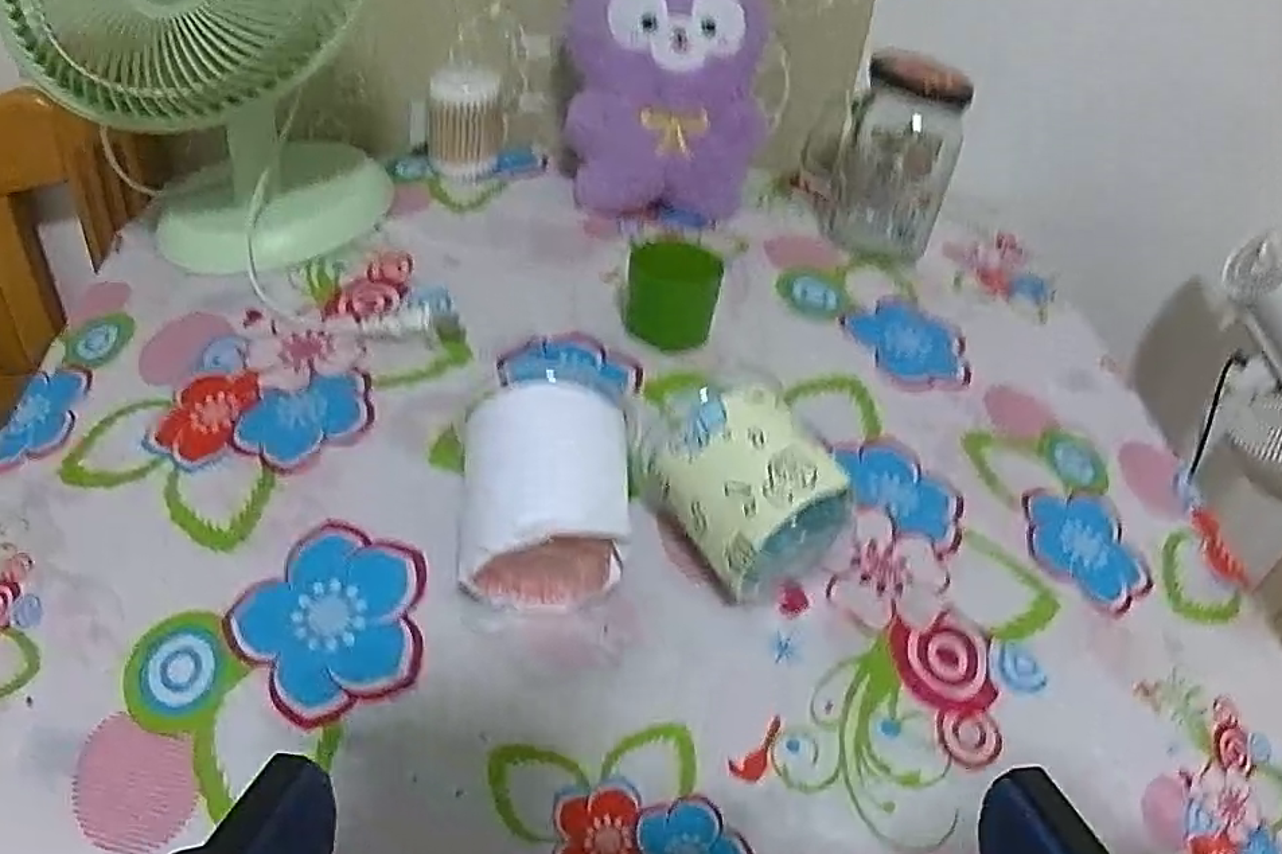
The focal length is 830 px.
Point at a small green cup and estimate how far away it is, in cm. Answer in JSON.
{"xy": [671, 293], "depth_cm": 43.0}
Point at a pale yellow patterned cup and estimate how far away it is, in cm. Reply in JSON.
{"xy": [752, 486], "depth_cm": 31.4}
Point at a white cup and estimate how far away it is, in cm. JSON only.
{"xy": [541, 486], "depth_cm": 29.8}
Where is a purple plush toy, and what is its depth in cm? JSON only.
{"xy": [665, 71], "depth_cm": 48.4}
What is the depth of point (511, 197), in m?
0.558
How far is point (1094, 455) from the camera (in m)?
0.453
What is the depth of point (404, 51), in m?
0.529
